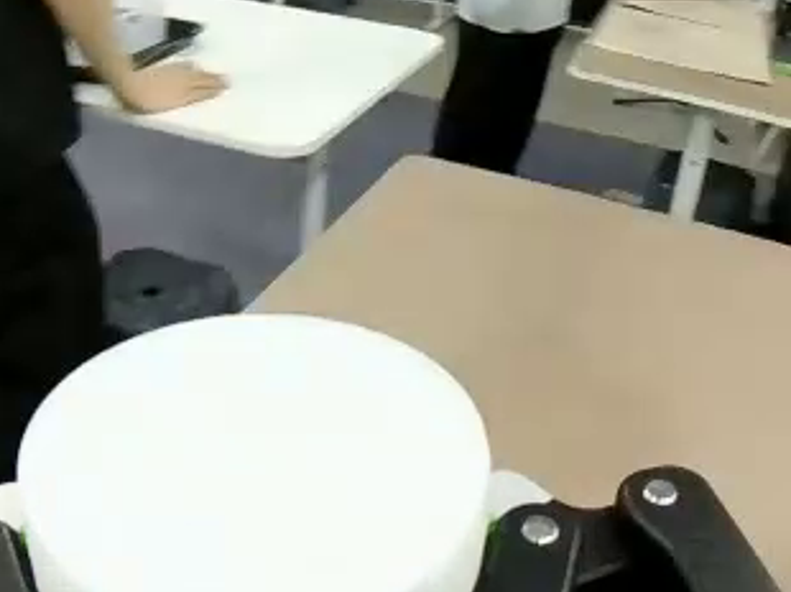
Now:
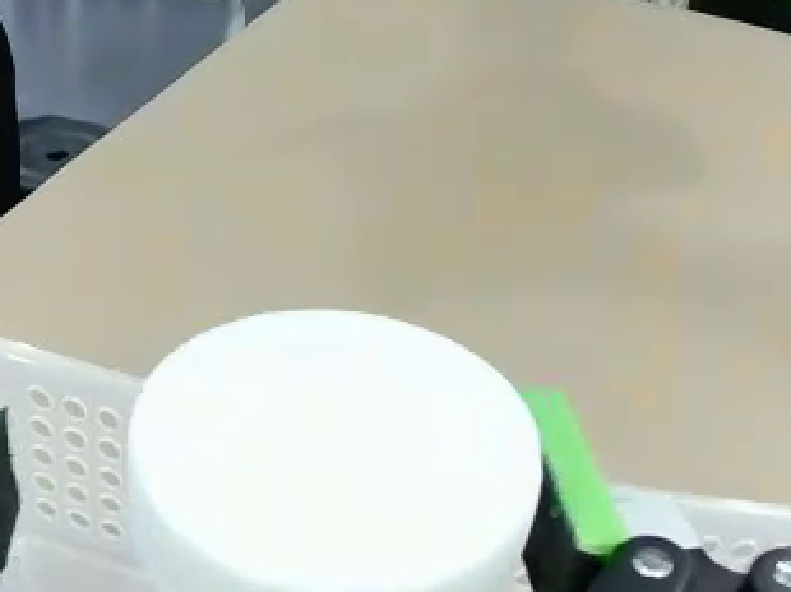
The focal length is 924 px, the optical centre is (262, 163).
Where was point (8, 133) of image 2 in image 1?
[92, 294]
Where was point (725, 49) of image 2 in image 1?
[744, 288]
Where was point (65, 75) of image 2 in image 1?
[180, 167]
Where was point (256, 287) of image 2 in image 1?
out of view
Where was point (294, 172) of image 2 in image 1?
hidden
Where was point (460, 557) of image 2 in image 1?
on the gripper
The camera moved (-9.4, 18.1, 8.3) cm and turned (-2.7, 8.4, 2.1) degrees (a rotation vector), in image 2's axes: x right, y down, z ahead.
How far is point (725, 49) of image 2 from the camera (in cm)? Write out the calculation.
In image 1: (744, 288)
Lens distortion: too large to triangulate
Depth ≈ 82.6 cm
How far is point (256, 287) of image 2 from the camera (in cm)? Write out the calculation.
In image 1: out of view, so can't triangulate
Depth ≈ 43.4 cm
